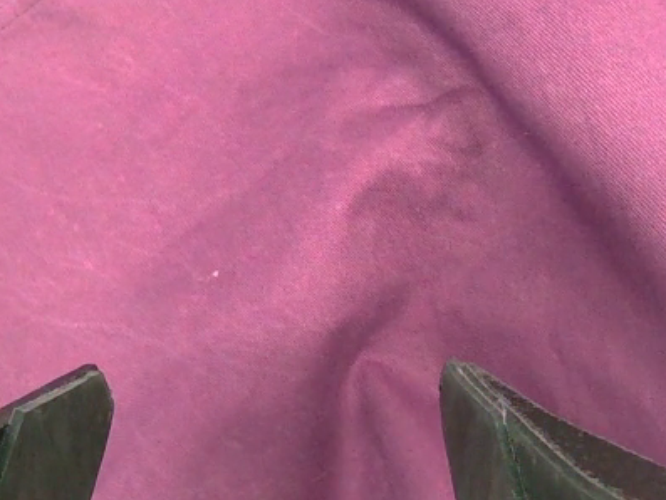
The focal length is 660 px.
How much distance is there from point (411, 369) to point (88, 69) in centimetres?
15.4

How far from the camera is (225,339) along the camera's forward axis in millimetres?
216

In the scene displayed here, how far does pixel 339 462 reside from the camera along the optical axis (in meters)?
0.21

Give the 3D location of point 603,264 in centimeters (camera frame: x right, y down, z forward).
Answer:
(7.4, 0.4, 18.2)

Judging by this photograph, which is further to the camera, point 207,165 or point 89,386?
point 207,165

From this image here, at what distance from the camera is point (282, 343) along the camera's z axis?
0.21m

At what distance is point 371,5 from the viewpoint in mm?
209

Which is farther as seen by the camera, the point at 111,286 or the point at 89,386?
the point at 111,286

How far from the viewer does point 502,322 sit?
0.675 feet

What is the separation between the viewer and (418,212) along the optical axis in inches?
8.51

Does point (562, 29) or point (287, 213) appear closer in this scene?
point (562, 29)

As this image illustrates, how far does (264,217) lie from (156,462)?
9.0 centimetres

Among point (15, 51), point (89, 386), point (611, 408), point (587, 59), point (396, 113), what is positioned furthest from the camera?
point (15, 51)

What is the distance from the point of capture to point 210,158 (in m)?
0.23

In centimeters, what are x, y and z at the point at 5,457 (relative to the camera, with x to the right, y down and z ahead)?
(-4.8, 3.1, 9.3)

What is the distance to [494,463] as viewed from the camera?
10.9 centimetres

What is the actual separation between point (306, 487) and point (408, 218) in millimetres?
93

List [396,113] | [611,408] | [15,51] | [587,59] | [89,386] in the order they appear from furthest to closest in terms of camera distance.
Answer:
1. [15,51]
2. [396,113]
3. [611,408]
4. [587,59]
5. [89,386]

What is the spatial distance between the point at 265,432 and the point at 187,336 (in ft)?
0.14

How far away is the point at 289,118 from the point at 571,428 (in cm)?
14.9

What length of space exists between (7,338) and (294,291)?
4.11 inches

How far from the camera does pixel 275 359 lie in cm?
21.3

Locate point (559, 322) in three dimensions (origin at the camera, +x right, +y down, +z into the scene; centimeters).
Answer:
(6.7, 2.2, 19.5)
